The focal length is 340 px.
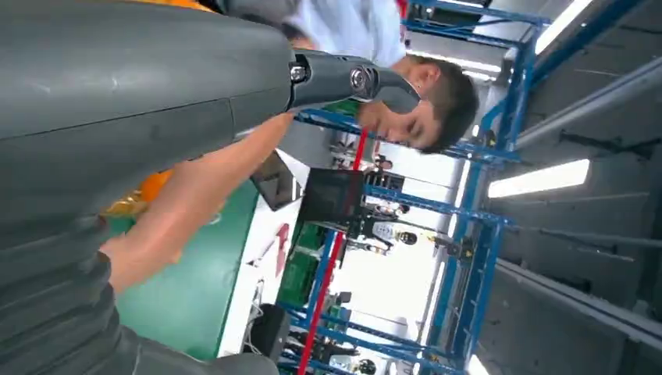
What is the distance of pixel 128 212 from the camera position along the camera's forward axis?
0.45 m

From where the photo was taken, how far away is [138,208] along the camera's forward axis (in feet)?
1.52
